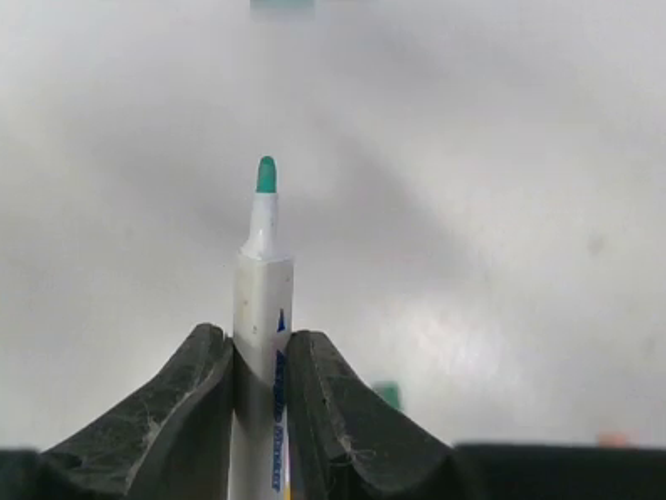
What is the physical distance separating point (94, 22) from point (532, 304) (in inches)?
11.27

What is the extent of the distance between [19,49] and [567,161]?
0.314 meters

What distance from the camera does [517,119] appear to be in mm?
314

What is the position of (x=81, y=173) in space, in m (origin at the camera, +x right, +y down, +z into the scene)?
(-0.139, -0.042, 0.354)

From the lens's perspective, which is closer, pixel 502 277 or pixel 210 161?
pixel 502 277

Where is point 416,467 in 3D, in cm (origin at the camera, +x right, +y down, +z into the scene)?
(0.9, 2.3, 7.2)

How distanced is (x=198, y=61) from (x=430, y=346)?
195 millimetres

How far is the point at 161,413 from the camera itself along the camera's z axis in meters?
0.089

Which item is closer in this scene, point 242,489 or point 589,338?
point 242,489

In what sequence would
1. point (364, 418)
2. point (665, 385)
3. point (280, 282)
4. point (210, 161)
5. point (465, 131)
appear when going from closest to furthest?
point (364, 418), point (280, 282), point (665, 385), point (465, 131), point (210, 161)

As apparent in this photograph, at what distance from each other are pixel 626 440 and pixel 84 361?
0.828 ft

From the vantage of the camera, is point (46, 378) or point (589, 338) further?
point (46, 378)

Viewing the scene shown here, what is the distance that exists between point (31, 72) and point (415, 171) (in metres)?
0.235

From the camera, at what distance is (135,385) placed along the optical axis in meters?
0.320

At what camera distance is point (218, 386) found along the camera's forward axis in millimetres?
103

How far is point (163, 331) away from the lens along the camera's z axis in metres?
0.323

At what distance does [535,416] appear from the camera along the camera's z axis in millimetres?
283

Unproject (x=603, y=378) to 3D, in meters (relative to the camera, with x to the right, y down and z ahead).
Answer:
(0.111, 0.053, 0.282)

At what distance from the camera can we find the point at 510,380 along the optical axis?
0.947 feet

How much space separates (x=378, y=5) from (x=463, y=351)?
0.179 metres

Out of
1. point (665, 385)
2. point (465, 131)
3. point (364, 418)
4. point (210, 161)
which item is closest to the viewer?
point (364, 418)

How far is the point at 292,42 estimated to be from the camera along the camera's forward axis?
0.346m

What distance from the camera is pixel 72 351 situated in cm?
33.0
